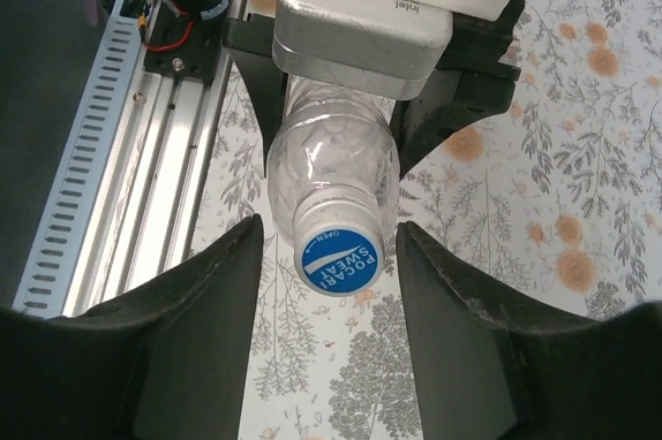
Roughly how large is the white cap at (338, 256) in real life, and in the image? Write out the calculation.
Real size ≈ 3.6 cm
Endpoints: (336, 186), (340, 296)
Size in the image = sqrt((340 - 336)^2 + (296 - 186)^2) = 110 px
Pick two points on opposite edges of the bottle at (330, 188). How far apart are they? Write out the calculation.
Real size ≈ 5.4 cm
Endpoints: (269, 188), (398, 188)
Size in the image = 398 - 269 = 129 px
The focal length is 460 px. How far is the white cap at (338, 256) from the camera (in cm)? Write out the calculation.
Distance from the camera = focal length * real size / size in the image = 460 * 3.6 / 110 = 15.1 cm
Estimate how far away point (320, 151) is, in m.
0.174
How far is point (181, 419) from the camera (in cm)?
7.2
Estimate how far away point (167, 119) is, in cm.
45.6
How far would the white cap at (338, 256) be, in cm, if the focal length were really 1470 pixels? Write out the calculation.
Distance from the camera = focal length * real size / size in the image = 1470 * 3.6 / 110 = 48.1 cm
